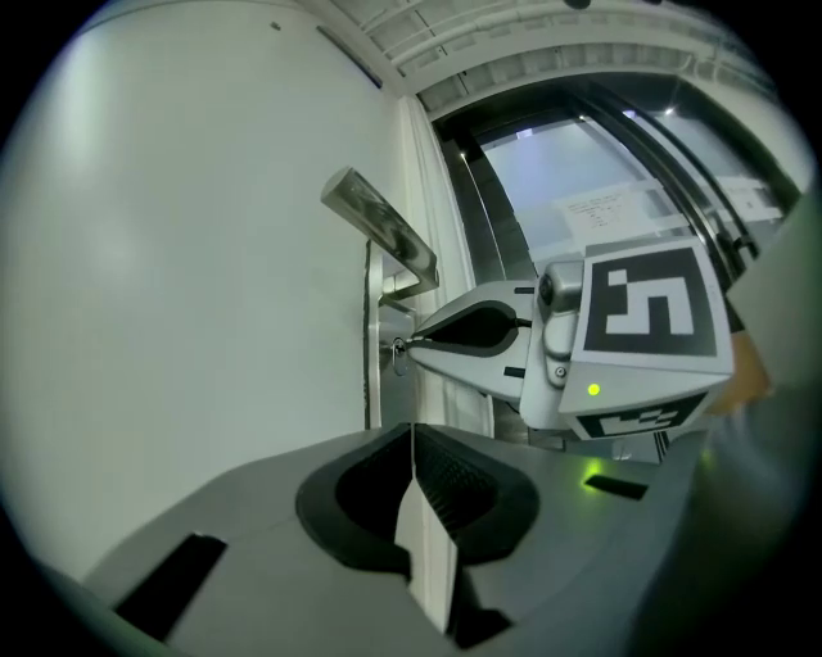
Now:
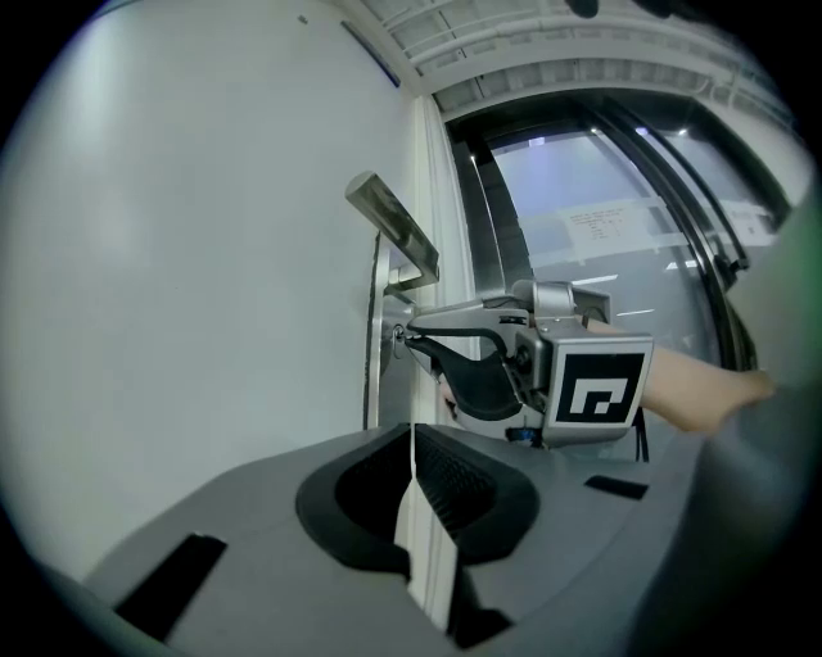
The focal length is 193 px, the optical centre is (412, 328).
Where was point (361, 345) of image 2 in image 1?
[359, 363]
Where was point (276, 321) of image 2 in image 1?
[262, 347]
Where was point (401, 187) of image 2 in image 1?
[391, 191]
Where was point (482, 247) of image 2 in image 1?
[480, 244]
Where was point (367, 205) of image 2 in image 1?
[351, 211]
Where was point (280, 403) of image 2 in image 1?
[275, 436]
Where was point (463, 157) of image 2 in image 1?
[452, 155]
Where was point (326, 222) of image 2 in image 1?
[312, 233]
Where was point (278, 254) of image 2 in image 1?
[259, 274]
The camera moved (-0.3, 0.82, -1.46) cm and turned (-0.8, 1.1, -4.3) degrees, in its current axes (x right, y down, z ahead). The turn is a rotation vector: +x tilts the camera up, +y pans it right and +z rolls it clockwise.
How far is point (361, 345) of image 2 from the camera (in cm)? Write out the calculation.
Same point in image 1: (359, 363)
Lens distortion: small
Corrected for the turn = (359, 363) rotated by (0.8, -1.1, 4.3) degrees = (353, 356)
Disparity in y = 356 − 345 = 11 px
Pixels from centre = 356 − 328 = 28 px
Depth = (focal length × move down − pixels from centre × move ahead) ÷ disparity = (193 × 0.82 − 28 × (-1.46)) ÷ 11 = (158.26 − (-40.88)) ÷ 11 = 199.14 ÷ 11 = 18.1 cm
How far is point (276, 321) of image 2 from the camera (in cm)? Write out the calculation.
Same point in image 1: (262, 347)
Lens distortion: too large to triangulate
Estimated depth ≈ 11.2 cm
